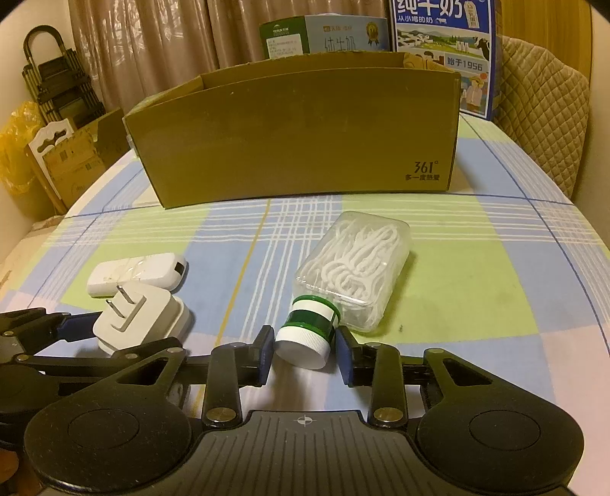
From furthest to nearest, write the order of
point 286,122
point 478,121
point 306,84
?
point 478,121 → point 286,122 → point 306,84

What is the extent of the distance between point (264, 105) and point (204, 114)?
0.059 m

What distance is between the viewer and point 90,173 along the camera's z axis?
36.63 inches

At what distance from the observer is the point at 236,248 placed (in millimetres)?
251

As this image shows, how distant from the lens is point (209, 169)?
0.916 ft

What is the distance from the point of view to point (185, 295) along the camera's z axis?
0.712 feet

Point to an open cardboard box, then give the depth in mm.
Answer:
[297,145], 252 mm

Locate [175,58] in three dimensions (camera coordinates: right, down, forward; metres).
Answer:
(-0.715, -1.142, 1.161)

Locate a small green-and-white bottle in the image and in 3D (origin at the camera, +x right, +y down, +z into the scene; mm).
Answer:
[309,332], at (2, 32, 131)

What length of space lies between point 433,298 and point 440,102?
17.1cm

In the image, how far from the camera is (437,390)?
6.6 cm

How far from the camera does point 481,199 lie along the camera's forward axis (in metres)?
0.258

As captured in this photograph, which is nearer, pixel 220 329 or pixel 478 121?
pixel 220 329

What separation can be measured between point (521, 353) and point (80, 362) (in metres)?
0.249

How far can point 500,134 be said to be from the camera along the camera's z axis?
384mm

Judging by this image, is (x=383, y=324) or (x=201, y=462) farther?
(x=383, y=324)

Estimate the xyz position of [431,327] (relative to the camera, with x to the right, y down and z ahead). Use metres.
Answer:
(0.081, 0.041, 0.168)

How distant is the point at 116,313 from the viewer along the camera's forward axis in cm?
16.8

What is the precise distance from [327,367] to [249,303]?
0.077 meters
